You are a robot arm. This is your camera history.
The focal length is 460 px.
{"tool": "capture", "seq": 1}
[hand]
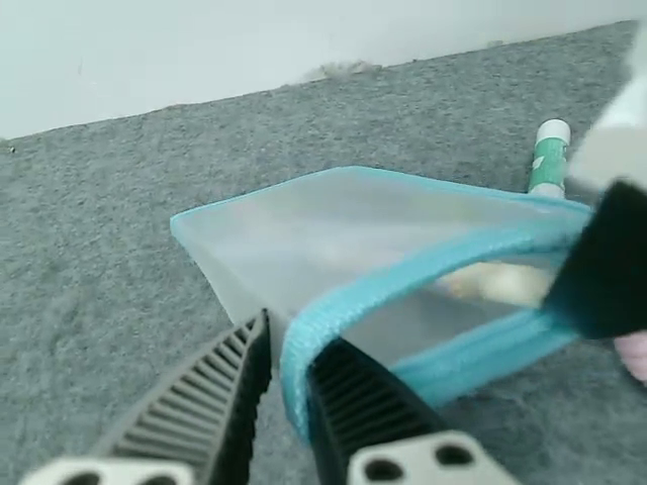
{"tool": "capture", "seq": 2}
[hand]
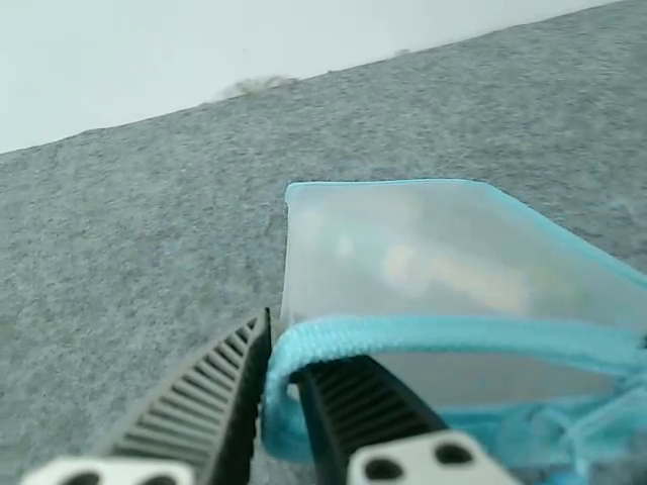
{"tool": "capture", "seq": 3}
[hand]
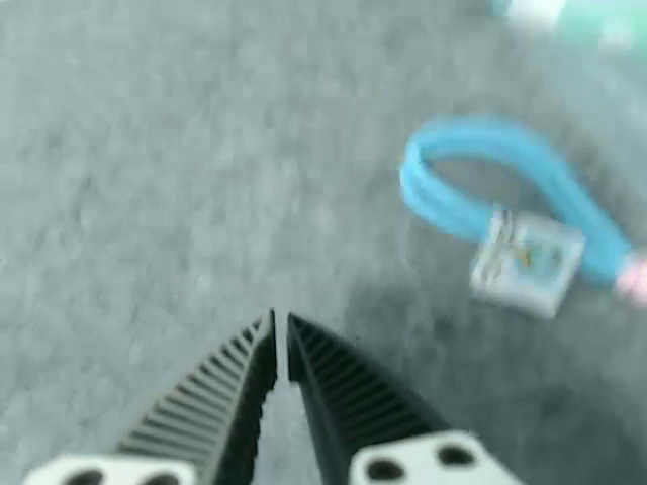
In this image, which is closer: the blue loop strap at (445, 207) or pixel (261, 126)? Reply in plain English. The blue loop strap at (445, 207) and pixel (261, 126) differ in depth, and the closer of them is the blue loop strap at (445, 207).
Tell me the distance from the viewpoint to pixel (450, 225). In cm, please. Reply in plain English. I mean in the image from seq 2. From where the picture was taken, pixel (450, 225) is about 26.2 cm away.
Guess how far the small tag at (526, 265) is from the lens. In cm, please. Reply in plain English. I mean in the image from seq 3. The image puts the small tag at (526, 265) at a depth of 15.9 cm.
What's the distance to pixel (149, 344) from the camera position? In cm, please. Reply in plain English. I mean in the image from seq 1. The depth of pixel (149, 344) is 24.6 cm.
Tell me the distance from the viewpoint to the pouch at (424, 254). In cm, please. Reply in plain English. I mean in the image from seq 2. In camera coordinates, the pouch at (424, 254) has a depth of 24.5 cm.
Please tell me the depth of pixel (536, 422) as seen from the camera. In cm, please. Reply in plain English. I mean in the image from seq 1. Pixel (536, 422) is at a depth of 19.0 cm.
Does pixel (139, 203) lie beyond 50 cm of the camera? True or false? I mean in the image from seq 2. False
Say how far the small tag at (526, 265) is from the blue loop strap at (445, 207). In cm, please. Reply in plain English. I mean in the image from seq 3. The vector from the small tag at (526, 265) to the blue loop strap at (445, 207) has a length of 3.5 cm.
